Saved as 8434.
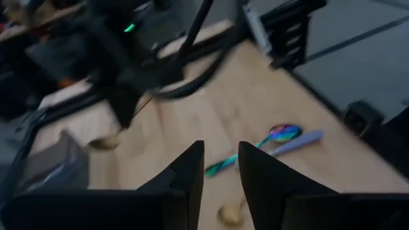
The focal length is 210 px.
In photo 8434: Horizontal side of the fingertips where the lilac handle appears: right
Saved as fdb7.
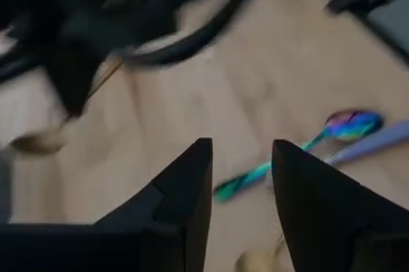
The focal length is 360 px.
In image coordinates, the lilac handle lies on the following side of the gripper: right.
